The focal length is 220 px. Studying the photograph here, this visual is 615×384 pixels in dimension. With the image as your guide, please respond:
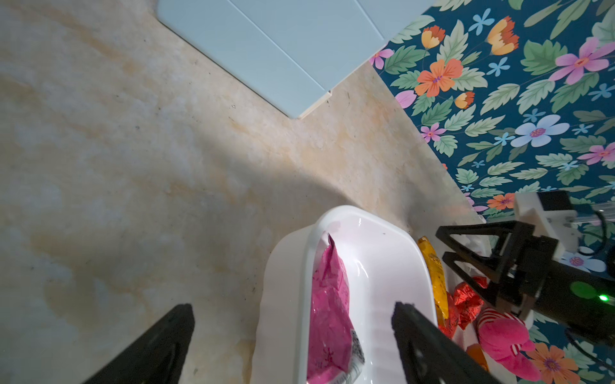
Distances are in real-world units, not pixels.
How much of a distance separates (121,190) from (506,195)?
0.87m

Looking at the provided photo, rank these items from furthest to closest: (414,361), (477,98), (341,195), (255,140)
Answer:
(477,98), (341,195), (255,140), (414,361)

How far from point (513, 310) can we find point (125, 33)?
1.379 feet

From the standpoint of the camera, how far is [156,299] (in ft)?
0.40

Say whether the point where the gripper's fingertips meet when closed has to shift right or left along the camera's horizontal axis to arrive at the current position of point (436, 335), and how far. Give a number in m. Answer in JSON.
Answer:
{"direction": "right", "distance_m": 0.049}

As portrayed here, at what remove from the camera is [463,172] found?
60.2 cm

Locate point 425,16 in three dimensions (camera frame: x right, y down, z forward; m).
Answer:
(0.214, -0.282, 0.366)

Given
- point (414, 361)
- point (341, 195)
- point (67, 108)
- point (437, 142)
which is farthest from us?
point (437, 142)

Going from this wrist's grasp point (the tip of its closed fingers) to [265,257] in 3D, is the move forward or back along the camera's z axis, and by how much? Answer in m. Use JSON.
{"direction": "forward", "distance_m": 0.074}

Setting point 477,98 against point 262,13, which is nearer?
point 262,13

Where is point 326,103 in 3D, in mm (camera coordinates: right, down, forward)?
(34, -108, 278)

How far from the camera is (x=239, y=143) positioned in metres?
0.18

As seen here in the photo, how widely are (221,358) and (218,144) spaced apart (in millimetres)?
137

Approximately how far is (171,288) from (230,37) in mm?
164

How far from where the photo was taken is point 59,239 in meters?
0.10

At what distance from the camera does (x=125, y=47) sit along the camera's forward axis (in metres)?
0.14

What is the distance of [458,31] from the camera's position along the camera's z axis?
0.37 metres

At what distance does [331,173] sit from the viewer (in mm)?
248

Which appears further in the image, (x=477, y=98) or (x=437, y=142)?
(x=437, y=142)

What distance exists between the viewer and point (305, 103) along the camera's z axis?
0.20 meters

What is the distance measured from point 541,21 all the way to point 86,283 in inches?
24.09

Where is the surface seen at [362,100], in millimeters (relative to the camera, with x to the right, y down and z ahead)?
(100, -139, 346)

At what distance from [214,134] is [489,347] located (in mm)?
587

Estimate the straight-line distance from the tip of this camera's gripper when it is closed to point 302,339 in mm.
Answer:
13

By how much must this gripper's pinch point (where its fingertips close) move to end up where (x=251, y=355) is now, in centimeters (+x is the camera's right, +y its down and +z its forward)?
(-3.3, 5.3, 5.0)

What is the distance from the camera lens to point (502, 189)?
614 mm

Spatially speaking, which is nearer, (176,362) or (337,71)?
(176,362)
